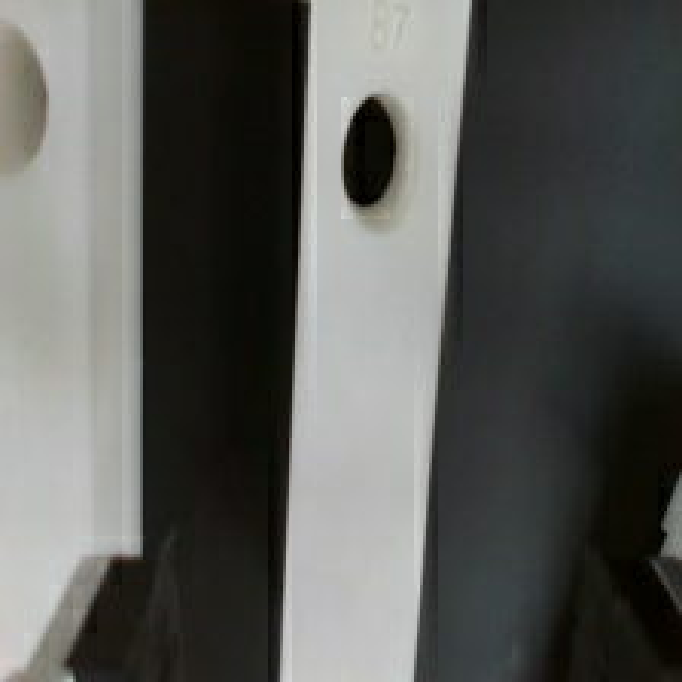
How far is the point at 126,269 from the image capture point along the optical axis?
4.54 inches

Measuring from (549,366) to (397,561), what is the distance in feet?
0.194

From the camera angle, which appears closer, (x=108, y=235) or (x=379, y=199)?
(x=108, y=235)

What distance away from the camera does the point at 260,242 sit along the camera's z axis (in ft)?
0.413

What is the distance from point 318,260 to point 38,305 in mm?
55

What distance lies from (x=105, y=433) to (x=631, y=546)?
146 mm

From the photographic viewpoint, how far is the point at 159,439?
0.131m

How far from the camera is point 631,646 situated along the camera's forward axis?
0.070 meters

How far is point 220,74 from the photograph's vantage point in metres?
0.120

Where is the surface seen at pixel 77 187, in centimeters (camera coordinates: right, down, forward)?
(-5.1, -1.6, 9.2)

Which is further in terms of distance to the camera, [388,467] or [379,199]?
[379,199]

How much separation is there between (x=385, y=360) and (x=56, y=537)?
0.236ft

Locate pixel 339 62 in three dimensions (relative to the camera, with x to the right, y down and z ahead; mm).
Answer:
(-1, -30, 94)

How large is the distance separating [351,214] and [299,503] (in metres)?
0.037

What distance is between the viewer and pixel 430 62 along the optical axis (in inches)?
3.74

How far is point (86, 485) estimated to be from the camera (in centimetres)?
10.1

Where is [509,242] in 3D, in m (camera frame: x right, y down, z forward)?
(0.044, -0.014, 0.130)

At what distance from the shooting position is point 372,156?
12.4 centimetres

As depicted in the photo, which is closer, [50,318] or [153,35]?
[50,318]

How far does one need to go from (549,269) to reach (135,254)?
109 millimetres

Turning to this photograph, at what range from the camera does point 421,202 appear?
0.321ft
